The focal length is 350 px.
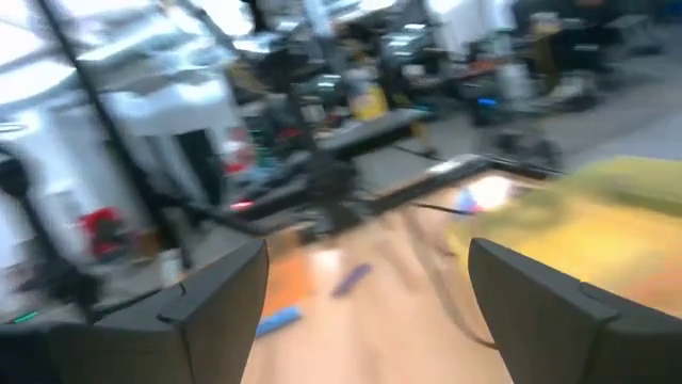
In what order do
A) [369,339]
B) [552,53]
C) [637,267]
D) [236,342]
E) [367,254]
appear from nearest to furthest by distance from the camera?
[236,342] → [637,267] → [369,339] → [367,254] → [552,53]

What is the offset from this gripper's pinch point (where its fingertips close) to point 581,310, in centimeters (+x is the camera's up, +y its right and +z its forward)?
(-0.3, 3.5, -4.5)

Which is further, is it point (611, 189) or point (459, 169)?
point (459, 169)

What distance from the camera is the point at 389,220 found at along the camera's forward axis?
2.408ft

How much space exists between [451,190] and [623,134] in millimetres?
3091

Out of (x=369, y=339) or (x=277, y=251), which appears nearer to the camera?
(x=369, y=339)

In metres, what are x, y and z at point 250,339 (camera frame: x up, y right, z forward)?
(-0.038, -0.023, 0.090)

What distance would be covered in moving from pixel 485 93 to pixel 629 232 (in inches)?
211.22

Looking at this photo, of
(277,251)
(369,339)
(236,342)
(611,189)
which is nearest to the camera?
(236,342)

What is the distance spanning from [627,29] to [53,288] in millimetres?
5756

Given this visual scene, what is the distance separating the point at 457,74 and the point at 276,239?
563.1 centimetres

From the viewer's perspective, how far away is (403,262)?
1.789ft

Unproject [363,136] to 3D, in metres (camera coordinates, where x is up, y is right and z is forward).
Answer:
(0.182, 0.084, 1.084)

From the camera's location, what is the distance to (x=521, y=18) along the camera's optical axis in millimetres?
4355

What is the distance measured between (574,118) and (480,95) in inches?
63.92

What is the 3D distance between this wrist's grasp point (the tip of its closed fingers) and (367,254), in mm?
523

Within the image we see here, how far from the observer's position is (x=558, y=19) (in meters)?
4.065

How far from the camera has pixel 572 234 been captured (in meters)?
0.443

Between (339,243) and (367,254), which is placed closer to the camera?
(367,254)

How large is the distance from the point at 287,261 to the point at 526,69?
16.312 feet

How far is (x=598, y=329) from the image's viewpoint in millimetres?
61

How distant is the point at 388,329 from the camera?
0.409 meters

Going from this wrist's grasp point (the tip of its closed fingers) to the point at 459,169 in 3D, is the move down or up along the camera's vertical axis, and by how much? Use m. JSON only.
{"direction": "up", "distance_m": 0.080}

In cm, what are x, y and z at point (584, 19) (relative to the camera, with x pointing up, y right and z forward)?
(206.6, 293.3, 404.0)

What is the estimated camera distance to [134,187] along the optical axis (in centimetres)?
71.3

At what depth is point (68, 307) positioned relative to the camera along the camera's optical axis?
755 mm

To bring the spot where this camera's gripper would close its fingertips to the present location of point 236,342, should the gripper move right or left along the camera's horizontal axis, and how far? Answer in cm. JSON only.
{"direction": "left", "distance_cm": 3.4}
